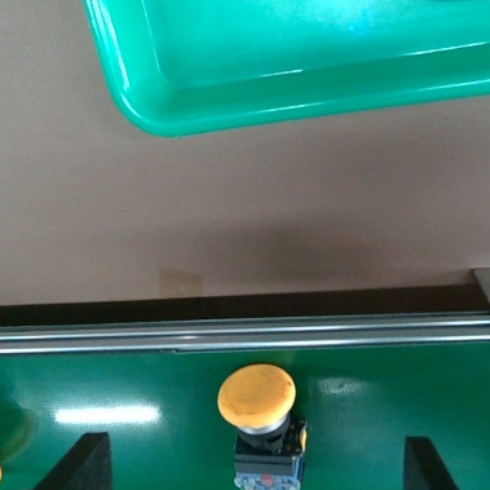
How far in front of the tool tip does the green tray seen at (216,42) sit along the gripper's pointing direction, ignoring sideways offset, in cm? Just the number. 11.9
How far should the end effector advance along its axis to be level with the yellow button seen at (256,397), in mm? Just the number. 89
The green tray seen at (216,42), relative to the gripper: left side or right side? left
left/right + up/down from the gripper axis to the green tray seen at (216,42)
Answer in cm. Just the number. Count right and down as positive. -3.0, -16.6
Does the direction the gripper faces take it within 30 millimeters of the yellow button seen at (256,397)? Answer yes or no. yes
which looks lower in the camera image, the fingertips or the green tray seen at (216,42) the fingertips
